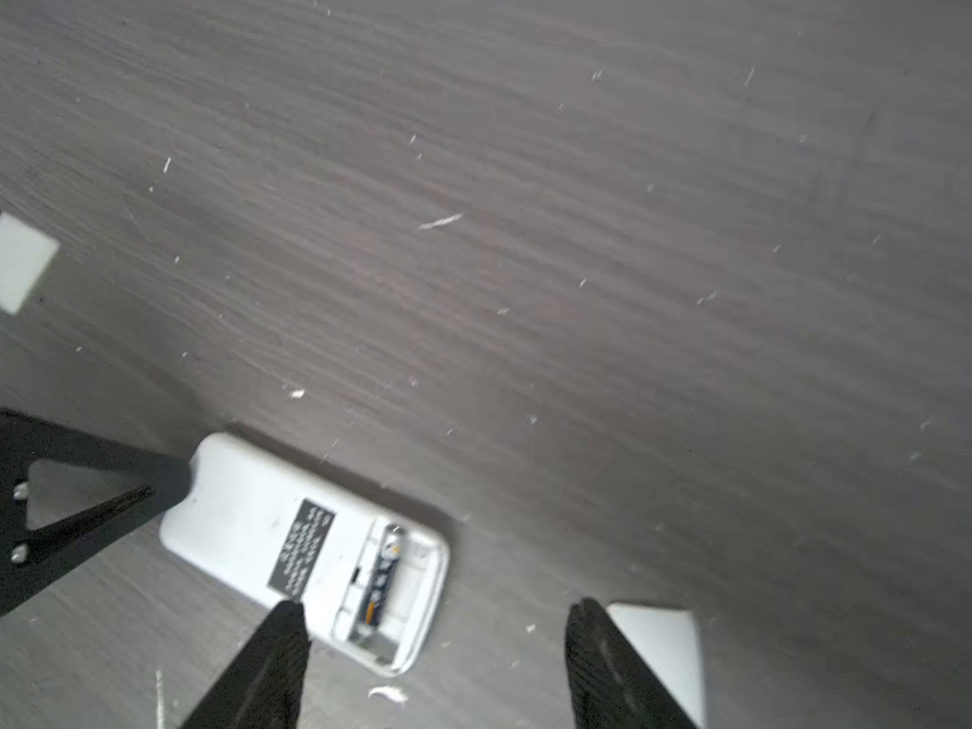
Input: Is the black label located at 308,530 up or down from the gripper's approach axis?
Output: Down.
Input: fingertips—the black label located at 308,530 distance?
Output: 138 mm.
